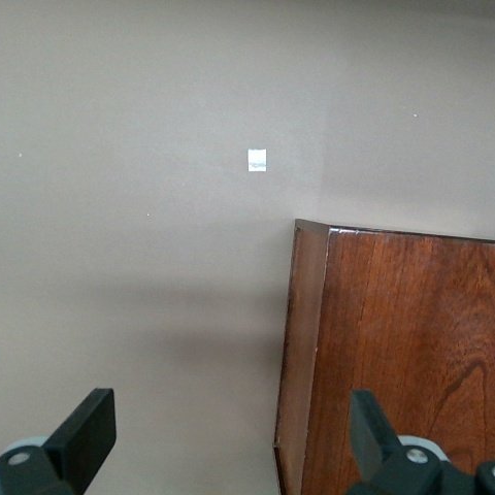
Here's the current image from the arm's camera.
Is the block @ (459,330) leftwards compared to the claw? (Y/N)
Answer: N.
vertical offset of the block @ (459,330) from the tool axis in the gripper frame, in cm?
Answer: 2.8 cm down.
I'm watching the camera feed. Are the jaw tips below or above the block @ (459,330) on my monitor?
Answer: Below.
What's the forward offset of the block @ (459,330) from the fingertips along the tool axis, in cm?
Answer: 20.3 cm.
